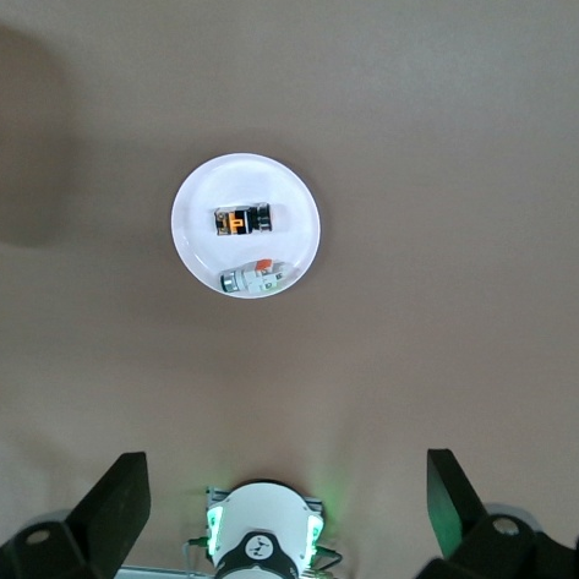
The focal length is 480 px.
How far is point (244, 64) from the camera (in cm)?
53.5
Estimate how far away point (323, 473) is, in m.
0.749
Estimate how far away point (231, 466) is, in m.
0.747
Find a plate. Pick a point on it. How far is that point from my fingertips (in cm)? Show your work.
Where the fingertips would meet: pixel (287, 459), depth ≈ 16.4 cm
Plate: pixel (240, 178), depth ≈ 57.3 cm
Forward = object depth - fingertip depth = 57.3 - 16.4 = 40.9 cm
Right of the fingertips ≈ -8.4 cm
Down from the fingertips ≈ -19.2 cm
Total distance = √(forward² + right² + down²) = √(40.9² + (-8.4)² + (-19.2)²) = 46.0 cm
